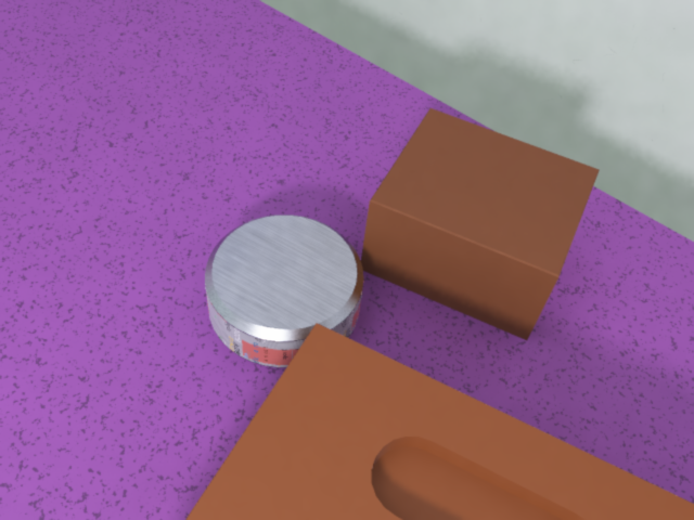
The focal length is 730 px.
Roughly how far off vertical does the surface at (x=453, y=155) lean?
90 degrees

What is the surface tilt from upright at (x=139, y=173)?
90 degrees

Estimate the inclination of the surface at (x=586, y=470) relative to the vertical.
90 degrees

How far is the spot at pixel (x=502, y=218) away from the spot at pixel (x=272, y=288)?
0.13 m

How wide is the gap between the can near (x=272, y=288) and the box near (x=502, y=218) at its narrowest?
0.01 m

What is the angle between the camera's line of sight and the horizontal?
51 degrees

